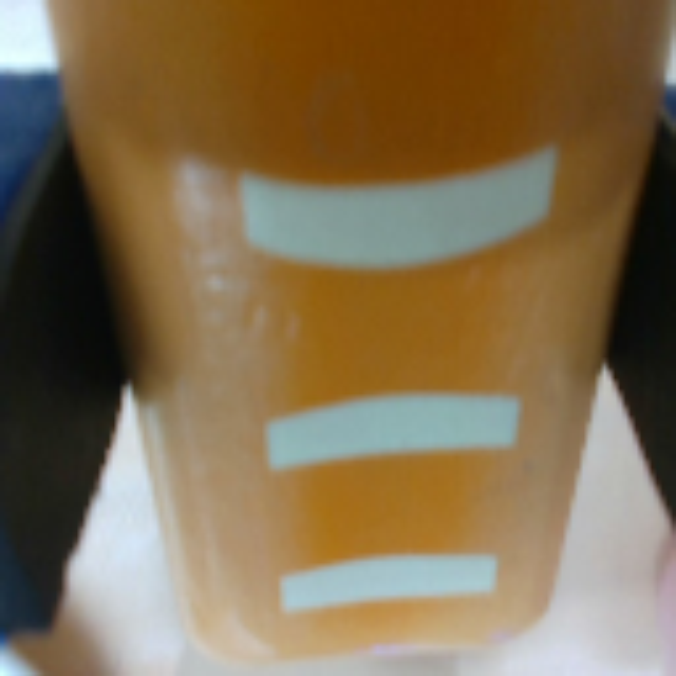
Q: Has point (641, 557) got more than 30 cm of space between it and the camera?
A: nope
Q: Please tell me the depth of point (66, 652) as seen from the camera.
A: 21.7 cm
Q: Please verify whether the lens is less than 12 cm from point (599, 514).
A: nope
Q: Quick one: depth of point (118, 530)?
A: 19.3 cm
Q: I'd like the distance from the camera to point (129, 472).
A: 18.1 cm
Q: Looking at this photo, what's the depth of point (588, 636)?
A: 23.2 cm
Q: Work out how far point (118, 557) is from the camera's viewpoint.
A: 19.9 cm
